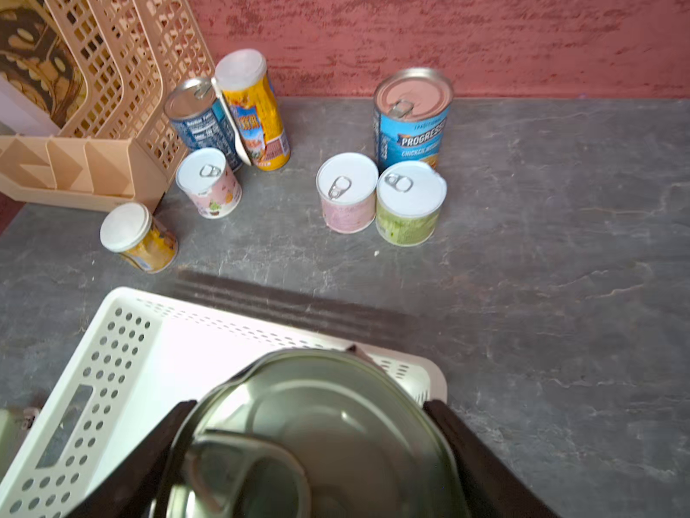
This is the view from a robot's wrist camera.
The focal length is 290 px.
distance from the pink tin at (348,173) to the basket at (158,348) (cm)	31.0
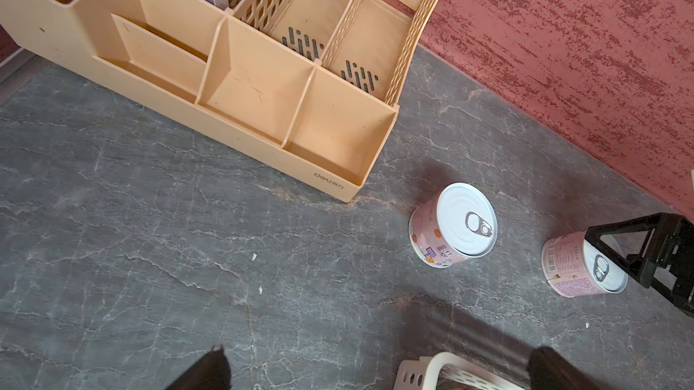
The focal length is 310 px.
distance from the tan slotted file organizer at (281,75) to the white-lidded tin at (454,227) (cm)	21.6
